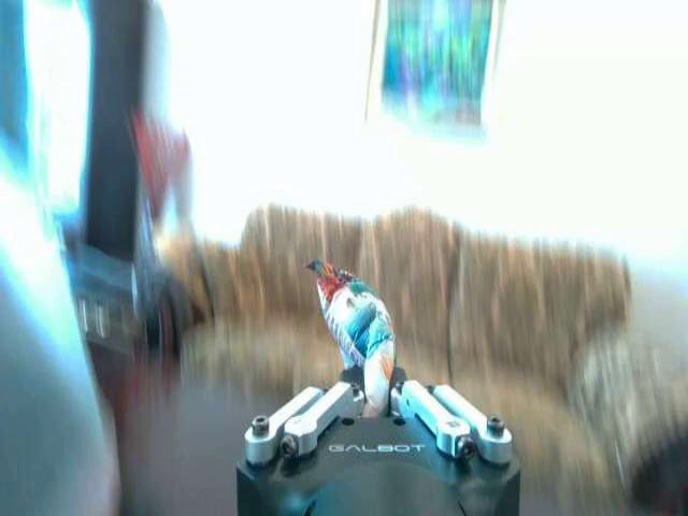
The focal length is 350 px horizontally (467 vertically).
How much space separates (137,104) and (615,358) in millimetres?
3174

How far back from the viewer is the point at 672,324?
5.708 feet

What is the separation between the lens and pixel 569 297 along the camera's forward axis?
62.31 inches

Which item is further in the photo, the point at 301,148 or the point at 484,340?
the point at 301,148

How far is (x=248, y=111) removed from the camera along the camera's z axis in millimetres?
2421

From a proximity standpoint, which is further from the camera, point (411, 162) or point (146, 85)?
point (146, 85)

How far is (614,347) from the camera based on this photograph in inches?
55.23

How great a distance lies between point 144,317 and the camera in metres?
1.56

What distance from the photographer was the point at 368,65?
84.78 inches

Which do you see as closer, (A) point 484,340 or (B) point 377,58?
(A) point 484,340

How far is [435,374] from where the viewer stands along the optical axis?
1.69m

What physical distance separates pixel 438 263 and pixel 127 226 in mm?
2345

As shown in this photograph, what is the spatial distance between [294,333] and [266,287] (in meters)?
0.33

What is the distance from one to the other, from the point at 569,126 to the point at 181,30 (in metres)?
2.64

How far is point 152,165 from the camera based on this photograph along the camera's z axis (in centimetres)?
244.6

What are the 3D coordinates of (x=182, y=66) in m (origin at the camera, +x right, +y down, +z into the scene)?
(-1.234, -1.106, 2.586)

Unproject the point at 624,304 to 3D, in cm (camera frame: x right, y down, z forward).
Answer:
(122.5, 13.6, 153.7)
